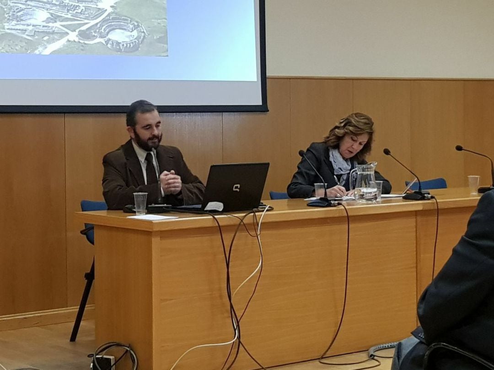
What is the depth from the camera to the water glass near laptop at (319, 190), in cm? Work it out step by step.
Edge pixels: (319, 183), (319, 198)
True size across the view: about 8.3 cm
Size in pixels = 198 - 183 = 15 px
Focal length: about 720 px
Distance = focal length * true size / size in pixels = 720 * 8.3 / 15 = 398.4 cm
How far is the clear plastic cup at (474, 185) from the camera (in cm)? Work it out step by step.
Edge pixels: (473, 175), (473, 194)
True size across the view: about 11.6 cm
Size in pixels = 194 - 175 = 19 px
Distance = focal length * true size / size in pixels = 720 * 11.6 / 19 = 439.6 cm
